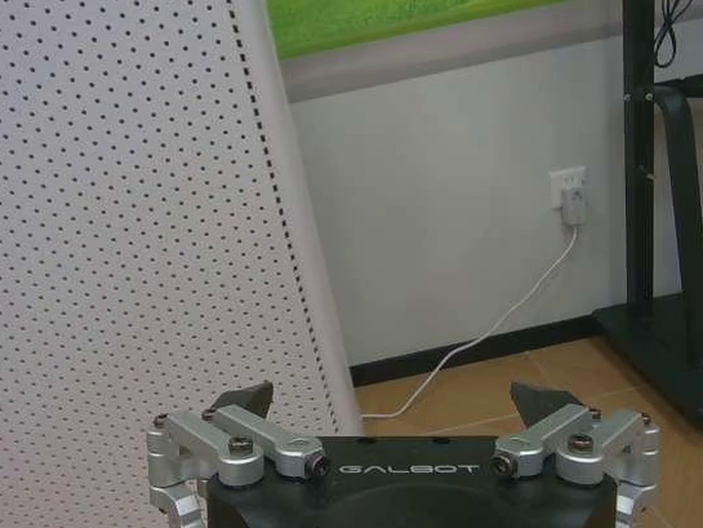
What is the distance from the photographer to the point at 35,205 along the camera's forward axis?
1.804 ft

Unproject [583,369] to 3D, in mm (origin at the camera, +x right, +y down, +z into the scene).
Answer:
(527, 241, 1127)

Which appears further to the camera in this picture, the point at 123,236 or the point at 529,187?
the point at 529,187

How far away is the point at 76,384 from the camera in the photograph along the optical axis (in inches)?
24.27

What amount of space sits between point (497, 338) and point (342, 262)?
0.429m

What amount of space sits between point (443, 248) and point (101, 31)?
817 millimetres

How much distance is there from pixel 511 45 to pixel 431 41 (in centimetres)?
16.6

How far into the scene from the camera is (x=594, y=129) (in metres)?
1.091

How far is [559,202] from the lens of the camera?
3.704 ft

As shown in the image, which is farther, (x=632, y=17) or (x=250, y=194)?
(x=632, y=17)

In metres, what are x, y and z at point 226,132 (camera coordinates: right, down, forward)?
(-0.132, -0.139, 0.546)

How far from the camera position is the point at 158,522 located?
0.686m

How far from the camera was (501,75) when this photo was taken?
1.045m

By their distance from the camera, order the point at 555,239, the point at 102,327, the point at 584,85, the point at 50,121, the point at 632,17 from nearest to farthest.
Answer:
the point at 50,121
the point at 102,327
the point at 632,17
the point at 584,85
the point at 555,239

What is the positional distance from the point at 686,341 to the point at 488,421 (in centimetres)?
40.5

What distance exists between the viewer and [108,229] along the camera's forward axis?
564mm

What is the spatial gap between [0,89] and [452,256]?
88.4 centimetres

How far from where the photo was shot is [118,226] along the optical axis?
1.849 ft

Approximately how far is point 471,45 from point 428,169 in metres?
0.260

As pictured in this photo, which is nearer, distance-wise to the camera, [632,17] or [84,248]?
[84,248]

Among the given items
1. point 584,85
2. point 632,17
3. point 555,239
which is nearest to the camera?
point 632,17

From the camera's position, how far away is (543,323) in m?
1.231

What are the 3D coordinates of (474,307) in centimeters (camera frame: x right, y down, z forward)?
(29.4, 10.6, 120.9)
